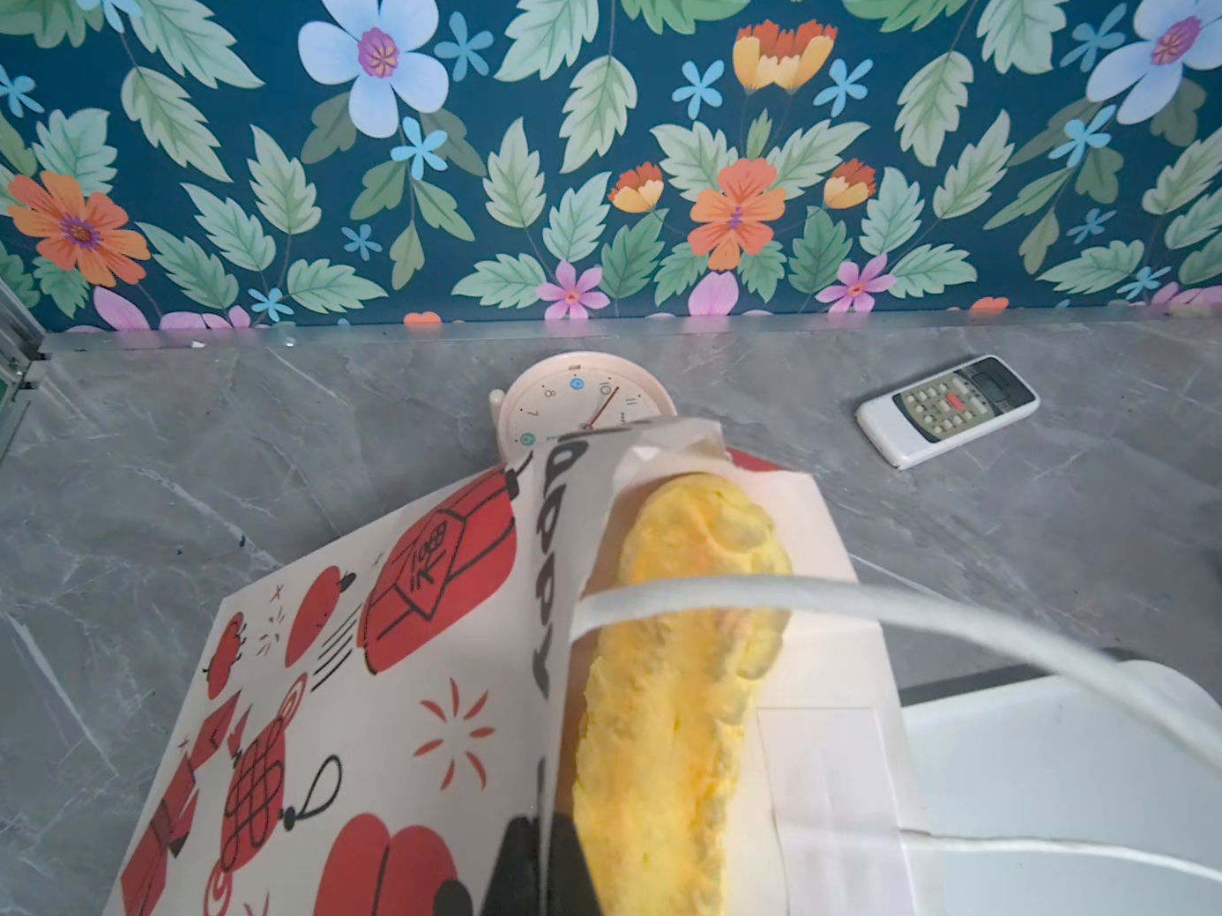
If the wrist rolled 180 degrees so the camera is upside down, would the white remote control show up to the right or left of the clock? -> left
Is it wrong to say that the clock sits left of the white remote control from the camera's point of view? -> no
